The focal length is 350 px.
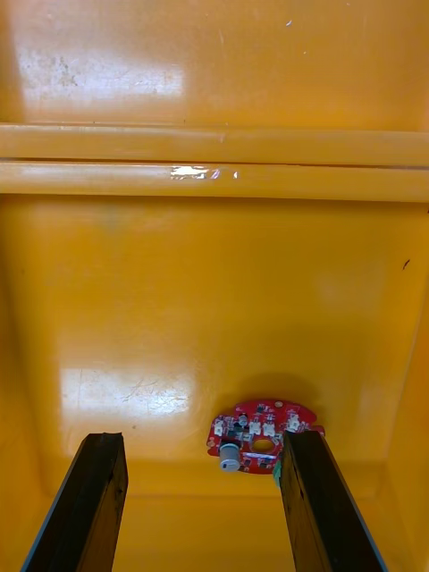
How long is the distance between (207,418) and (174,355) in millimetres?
65

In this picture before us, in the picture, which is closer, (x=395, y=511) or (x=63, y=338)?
(x=63, y=338)

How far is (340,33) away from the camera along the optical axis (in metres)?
0.201

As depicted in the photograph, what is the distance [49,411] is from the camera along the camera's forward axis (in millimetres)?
286

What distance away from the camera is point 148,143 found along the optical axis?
0.160m

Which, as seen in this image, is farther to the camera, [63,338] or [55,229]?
[63,338]

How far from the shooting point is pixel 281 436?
273 mm

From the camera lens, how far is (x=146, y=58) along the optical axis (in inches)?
8.08

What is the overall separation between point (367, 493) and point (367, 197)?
0.928 ft

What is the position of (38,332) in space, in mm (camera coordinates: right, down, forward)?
(-126, 41, 263)

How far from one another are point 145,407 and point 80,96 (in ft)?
0.750

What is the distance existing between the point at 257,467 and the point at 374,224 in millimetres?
220

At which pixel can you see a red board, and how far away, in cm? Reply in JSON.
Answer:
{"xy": [259, 435], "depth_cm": 27.4}

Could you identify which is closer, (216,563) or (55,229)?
(55,229)

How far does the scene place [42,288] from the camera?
0.251m

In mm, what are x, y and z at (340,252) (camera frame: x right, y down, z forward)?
(92, -17, 242)

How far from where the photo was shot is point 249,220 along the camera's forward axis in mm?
235

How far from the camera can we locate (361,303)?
0.254 m
